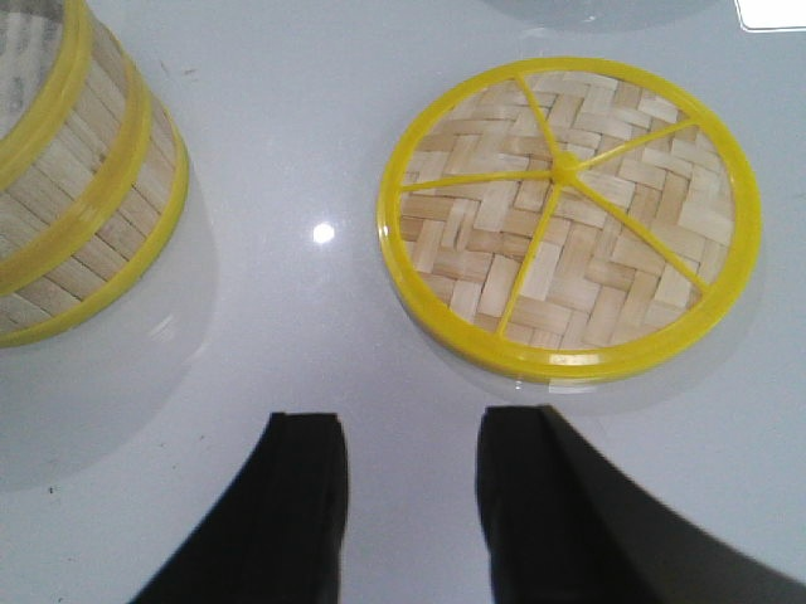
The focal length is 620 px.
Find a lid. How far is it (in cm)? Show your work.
Position in the image: (569, 213)
Edge pixels: (378, 219), (760, 219)
Apparent size = 760 - 378 = 382 px
True size ≈ 21.4 cm
Distance = focal length * true size / apparent size = 620 * 21.4 / 382 = 34.7 cm
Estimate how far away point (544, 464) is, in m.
0.094
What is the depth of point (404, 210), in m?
0.371
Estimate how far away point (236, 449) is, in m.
0.344
